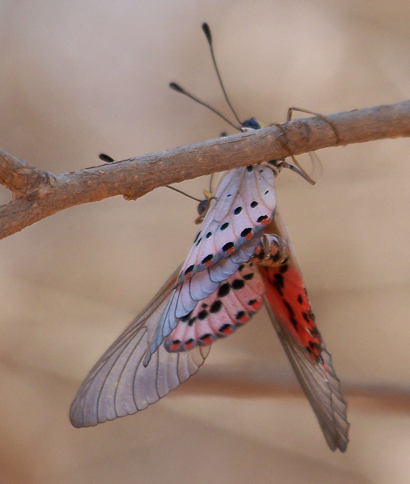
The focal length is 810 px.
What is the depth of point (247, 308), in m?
0.081
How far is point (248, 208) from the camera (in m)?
0.080
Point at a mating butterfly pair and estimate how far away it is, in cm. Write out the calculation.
Pixel: (217, 308)
Edges: (93, 425), (284, 163)
Size in the image = √((284 − 93)² + (425 − 163)²) = 324 px
True size ≈ 3.3 cm
Distance = focal length × true size ÷ size in the image = 810 × 3.3 ÷ 324 = 8.2 cm
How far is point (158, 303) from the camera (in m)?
0.087
